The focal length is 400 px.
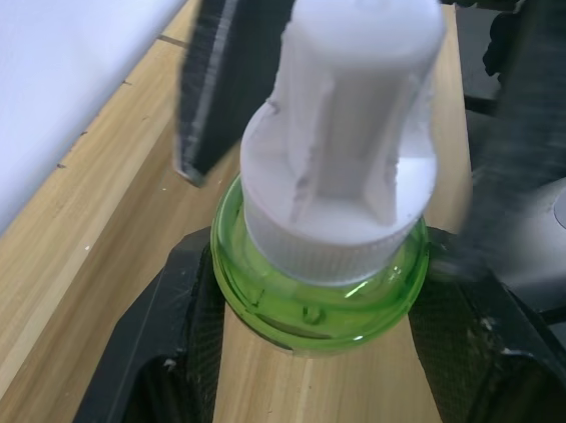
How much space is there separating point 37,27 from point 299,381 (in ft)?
0.860

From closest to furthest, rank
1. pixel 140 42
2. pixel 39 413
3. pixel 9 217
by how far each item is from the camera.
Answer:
1. pixel 39 413
2. pixel 9 217
3. pixel 140 42

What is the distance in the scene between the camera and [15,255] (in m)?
0.234

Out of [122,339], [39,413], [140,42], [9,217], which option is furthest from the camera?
[140,42]

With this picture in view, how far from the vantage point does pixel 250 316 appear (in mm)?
69

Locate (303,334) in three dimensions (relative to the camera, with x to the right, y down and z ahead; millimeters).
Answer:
(3, 21, 67)

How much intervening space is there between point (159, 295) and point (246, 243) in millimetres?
17

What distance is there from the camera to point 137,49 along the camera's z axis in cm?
36.6

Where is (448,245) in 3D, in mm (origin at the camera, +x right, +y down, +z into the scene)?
(29, 6, 71)

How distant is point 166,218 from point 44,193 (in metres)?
0.089

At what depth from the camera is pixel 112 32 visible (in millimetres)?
322

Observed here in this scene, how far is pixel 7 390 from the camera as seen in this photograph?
0.190 metres

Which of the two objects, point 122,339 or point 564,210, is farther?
point 564,210

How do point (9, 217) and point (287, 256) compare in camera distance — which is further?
point (9, 217)

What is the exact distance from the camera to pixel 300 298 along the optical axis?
0.218ft

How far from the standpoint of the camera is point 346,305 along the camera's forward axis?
0.221 feet

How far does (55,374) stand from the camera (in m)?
0.195

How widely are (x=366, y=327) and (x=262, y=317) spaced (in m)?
0.018

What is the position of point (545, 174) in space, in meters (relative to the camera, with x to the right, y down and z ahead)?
(0.040, -0.006, 0.060)

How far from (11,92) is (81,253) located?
108 mm

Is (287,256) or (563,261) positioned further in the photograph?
(563,261)

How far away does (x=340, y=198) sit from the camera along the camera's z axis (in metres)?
0.055

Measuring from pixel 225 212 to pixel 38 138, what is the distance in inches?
10.07
